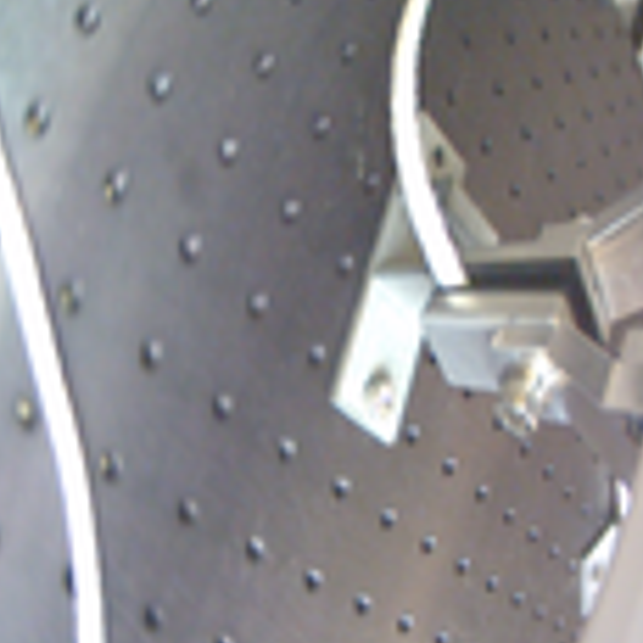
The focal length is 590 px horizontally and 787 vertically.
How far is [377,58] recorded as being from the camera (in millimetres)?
197

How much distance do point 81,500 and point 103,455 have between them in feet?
0.035

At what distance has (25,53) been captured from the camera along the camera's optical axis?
0.416 ft

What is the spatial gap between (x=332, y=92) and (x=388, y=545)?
117 millimetres

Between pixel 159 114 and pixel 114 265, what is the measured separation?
33 millimetres

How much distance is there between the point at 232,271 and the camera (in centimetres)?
16.3

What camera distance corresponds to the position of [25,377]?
0.421ft

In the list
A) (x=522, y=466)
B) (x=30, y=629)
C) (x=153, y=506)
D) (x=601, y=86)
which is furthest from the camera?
(x=601, y=86)

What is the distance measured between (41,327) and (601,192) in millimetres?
287

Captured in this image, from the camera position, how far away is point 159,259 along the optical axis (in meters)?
0.150

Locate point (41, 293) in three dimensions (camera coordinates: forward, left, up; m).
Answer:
(0.132, 0.068, 0.005)

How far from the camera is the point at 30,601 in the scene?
0.127m

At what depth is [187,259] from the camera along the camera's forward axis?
0.508 feet

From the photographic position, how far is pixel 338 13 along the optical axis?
18.6 centimetres

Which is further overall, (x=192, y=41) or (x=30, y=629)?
(x=192, y=41)

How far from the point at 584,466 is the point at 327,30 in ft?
0.710

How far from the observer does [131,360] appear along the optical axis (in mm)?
145

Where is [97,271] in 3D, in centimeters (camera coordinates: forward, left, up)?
(14.0, 5.6, 0.9)

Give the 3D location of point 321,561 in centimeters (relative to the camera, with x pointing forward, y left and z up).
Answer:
(18.2, 0.0, -5.8)

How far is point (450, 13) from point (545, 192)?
8.3 centimetres

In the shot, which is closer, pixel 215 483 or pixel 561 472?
pixel 215 483

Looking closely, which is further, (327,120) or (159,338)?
(327,120)

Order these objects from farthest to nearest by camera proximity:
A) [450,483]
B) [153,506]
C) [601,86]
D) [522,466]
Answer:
[601,86], [522,466], [450,483], [153,506]
